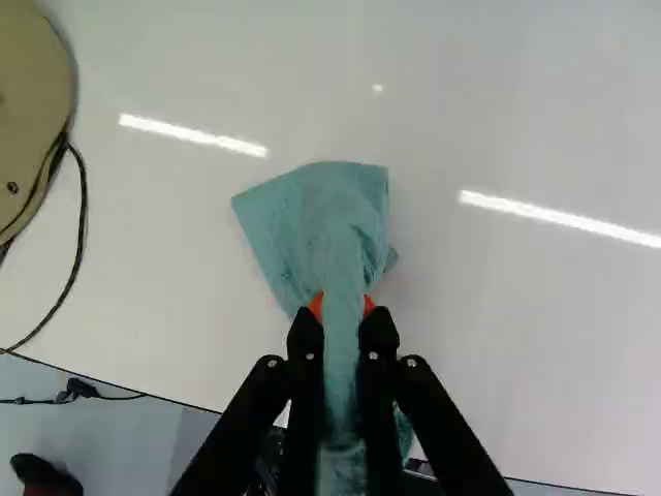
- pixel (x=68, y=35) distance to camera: 27 cm
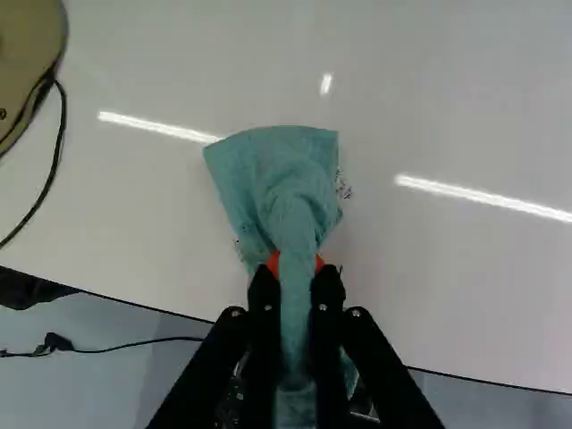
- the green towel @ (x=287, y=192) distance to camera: 14 cm
